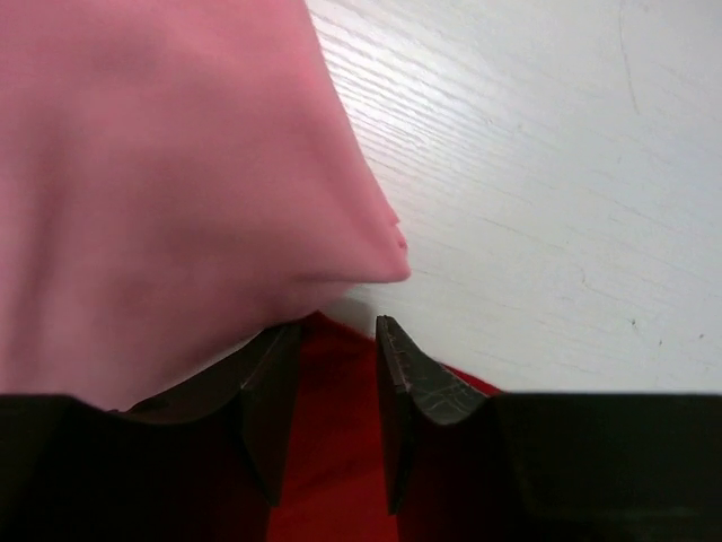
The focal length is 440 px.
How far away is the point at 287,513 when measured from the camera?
6.75 inches

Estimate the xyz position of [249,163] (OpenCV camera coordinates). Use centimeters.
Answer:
(-2.7, -3.0, 11.7)

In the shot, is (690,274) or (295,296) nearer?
(295,296)

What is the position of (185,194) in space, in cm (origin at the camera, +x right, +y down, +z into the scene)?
(-4.4, -2.1, 11.6)

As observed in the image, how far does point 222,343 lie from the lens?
135mm

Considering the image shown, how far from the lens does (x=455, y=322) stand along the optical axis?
16.8 cm

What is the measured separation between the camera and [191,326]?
5.10 inches

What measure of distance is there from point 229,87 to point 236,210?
0.03 meters

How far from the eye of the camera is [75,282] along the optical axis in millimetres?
115

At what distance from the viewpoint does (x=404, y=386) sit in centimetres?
8.7

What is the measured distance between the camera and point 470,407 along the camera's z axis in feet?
0.24

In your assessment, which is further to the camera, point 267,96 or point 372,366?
point 372,366

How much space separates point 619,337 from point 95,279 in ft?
0.63

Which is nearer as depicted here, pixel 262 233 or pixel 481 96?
pixel 262 233

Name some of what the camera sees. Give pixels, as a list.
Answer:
- pink t-shirt [169,169]

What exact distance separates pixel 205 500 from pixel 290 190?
0.261ft

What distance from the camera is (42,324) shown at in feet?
0.38

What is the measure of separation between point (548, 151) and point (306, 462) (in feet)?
0.47
